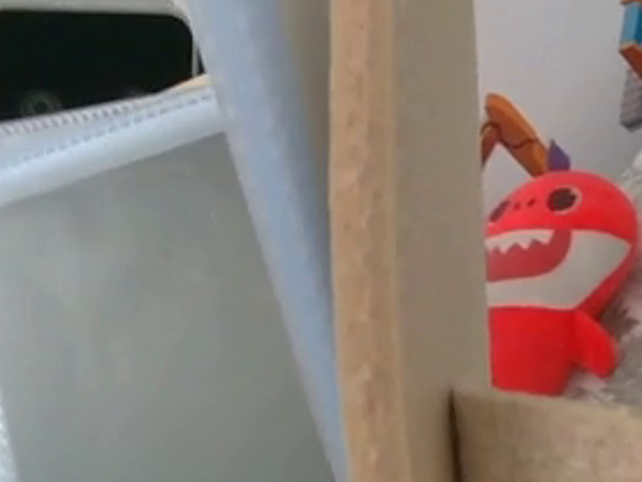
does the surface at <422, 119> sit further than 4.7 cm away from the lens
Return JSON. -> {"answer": true}
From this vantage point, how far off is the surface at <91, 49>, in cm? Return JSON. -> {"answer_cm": 19.6}
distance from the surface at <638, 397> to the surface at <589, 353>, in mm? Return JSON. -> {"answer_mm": 51}
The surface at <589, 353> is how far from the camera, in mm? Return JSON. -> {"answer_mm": 573}
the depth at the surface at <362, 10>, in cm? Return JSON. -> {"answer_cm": 5.7}
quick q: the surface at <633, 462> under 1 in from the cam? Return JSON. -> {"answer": false}
